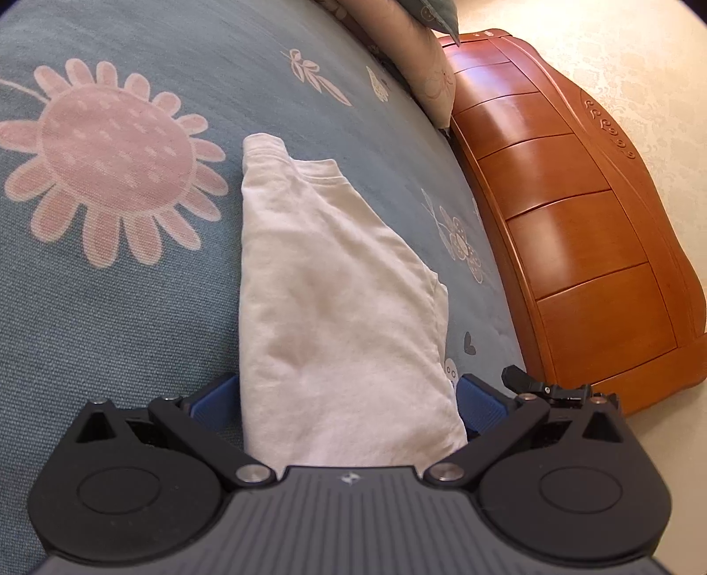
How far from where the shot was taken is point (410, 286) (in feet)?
0.896

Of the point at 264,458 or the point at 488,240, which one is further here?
the point at 488,240

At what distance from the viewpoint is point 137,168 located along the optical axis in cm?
13.3

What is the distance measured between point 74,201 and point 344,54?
1.939 feet

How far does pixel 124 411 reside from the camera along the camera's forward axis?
80mm

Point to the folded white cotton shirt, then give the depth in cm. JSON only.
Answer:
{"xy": [327, 283], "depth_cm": 18.5}

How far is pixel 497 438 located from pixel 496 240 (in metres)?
0.921

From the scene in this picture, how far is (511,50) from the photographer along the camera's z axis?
1081mm

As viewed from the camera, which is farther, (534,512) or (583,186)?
(583,186)

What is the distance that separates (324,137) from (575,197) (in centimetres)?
87.1

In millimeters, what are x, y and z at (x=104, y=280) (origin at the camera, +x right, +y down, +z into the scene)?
(-101, -7, 108)

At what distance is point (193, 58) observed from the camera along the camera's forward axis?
0.187 metres

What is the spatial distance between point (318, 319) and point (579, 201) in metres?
0.981

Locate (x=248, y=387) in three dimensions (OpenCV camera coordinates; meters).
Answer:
(-0.042, 0.037, 0.128)

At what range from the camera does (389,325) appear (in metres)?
0.230

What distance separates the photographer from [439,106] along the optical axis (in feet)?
2.934

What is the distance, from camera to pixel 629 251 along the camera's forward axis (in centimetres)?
67.6

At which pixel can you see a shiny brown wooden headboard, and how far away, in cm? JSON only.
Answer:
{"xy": [575, 221], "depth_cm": 77.3}

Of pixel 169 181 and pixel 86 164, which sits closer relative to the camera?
pixel 86 164
